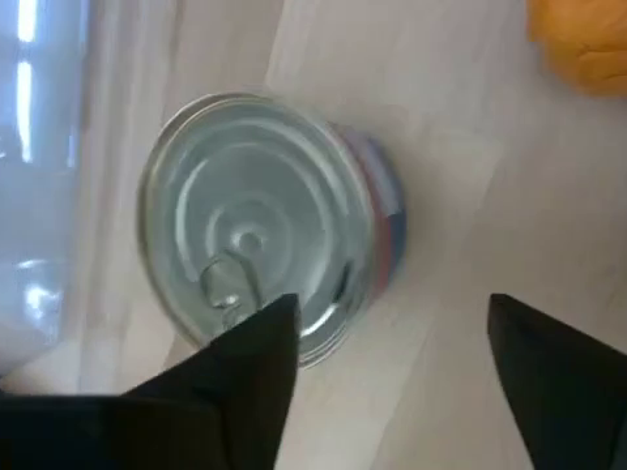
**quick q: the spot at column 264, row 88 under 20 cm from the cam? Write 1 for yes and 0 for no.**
1

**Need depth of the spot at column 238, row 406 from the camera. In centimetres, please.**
6.7 cm.

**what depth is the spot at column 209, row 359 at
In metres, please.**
0.072 m.

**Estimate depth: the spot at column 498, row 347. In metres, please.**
0.095 m.

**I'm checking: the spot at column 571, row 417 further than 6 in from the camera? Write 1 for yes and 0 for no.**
0

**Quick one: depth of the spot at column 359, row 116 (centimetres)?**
14.2 cm.

